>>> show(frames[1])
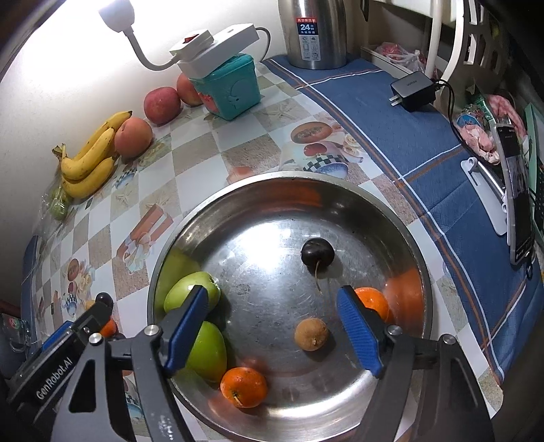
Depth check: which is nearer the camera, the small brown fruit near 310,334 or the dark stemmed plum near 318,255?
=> the small brown fruit
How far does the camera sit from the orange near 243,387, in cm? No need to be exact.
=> I'd estimate 12cm.
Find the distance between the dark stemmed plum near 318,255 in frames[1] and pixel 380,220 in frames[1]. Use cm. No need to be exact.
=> ~6cm
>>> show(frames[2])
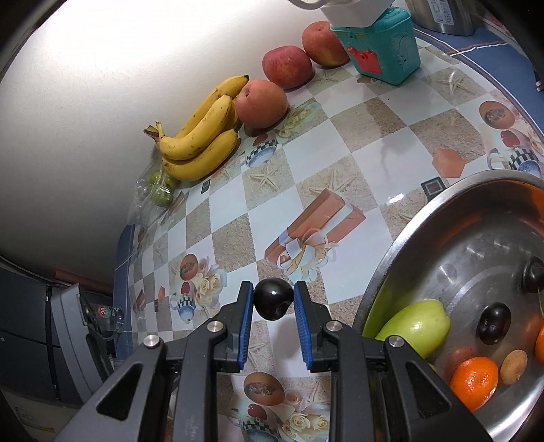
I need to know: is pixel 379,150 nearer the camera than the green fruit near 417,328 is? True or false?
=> False
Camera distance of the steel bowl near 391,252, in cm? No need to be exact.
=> Roughly 11cm from the viewpoint.
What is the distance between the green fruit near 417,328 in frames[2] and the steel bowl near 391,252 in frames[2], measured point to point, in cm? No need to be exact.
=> I'd say 5cm.
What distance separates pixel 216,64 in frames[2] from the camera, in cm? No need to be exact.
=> About 27cm.
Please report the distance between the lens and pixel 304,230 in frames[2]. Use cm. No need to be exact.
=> Estimated at 19cm.
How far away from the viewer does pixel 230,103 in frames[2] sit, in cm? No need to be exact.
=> Depth: 26cm.
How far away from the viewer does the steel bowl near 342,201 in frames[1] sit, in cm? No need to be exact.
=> Roughly 17cm from the viewpoint.
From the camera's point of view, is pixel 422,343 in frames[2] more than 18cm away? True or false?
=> False
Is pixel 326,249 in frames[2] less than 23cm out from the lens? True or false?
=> True
